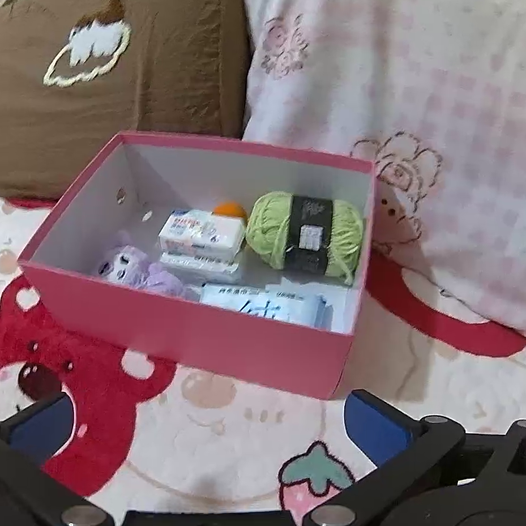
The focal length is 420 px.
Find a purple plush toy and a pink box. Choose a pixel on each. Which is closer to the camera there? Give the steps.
Purple plush toy: pixel (124, 266), depth ≈ 41.0 cm
Pink box: pixel (144, 176), depth ≈ 48.2 cm
Compare the depths: 41.0 < 48.2
Answer: purple plush toy
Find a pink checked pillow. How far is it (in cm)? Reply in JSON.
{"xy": [496, 84], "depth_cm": 27.4}
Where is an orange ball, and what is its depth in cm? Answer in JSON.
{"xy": [231, 209], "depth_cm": 44.7}
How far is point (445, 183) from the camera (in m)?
0.349
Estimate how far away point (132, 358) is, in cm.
39.1
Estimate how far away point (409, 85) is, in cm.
32.0
